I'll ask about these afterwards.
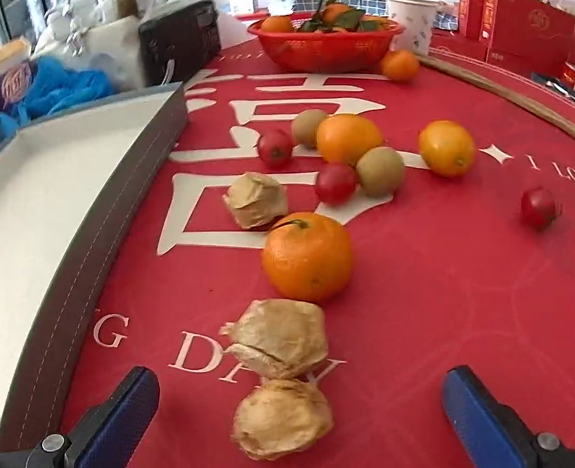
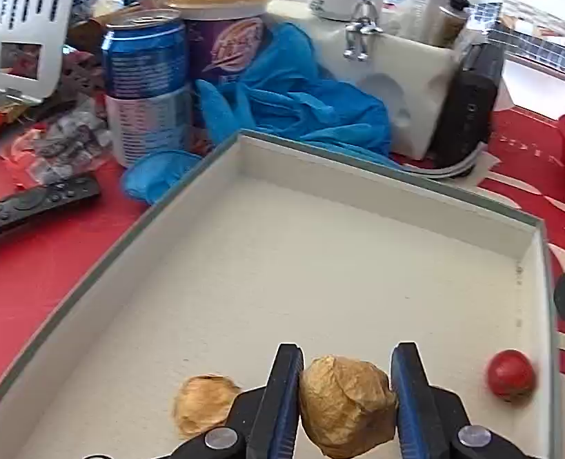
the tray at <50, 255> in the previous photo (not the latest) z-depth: 15.7 cm
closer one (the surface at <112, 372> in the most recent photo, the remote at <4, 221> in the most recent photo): The surface at <112, 372> in the most recent photo
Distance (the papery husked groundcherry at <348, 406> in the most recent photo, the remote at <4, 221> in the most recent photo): 25.5 cm
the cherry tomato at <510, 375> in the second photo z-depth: 16.2 cm
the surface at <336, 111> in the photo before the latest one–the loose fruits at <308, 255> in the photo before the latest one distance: 18.4 cm
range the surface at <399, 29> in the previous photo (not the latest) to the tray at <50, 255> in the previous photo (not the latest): 37.2 cm
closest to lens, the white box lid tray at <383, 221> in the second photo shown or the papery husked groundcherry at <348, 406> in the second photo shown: The papery husked groundcherry
